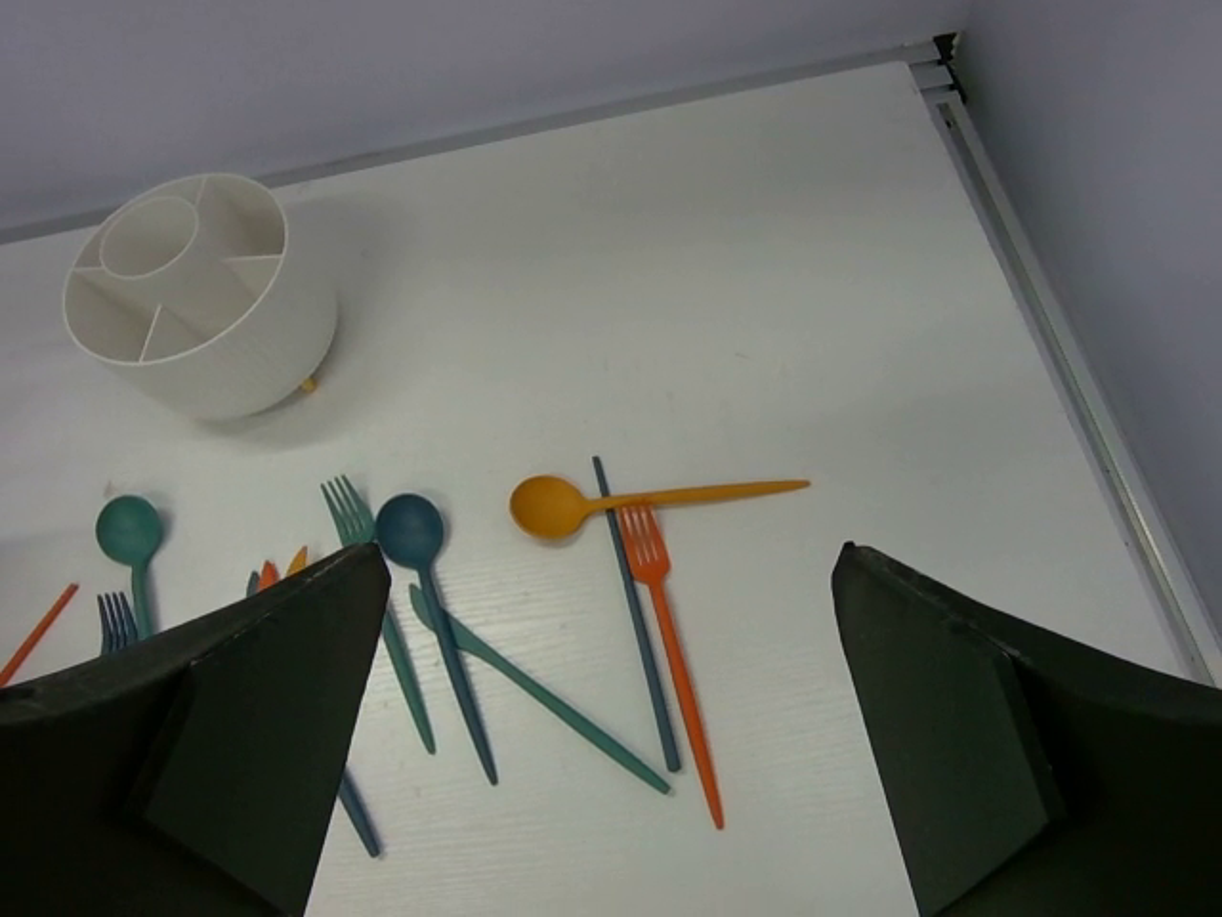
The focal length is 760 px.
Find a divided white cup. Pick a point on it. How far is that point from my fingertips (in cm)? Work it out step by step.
Where the fingertips would meet: pixel (604, 561), depth ≈ 14.9 cm
Divided white cup: pixel (182, 363), depth ≈ 43.3 cm
Ahead = object depth - fingertip depth = 43.3 - 14.9 = 28.4 cm
Right of the fingertips ≈ -24.5 cm
Down from the fingertips ≈ -7.4 cm
Total distance = √(ahead² + right² + down²) = √(28.4² + (-24.5)² + (-7.4)²) = 38.2 cm
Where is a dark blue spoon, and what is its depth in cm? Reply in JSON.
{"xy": [409, 528], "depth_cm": 45.1}
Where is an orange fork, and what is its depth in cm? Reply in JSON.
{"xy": [669, 631], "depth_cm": 41.1}
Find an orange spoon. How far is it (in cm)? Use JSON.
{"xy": [554, 507], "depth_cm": 44.8}
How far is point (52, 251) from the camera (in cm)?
62.6
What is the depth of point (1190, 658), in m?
0.383
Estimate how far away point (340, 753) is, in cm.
12.6
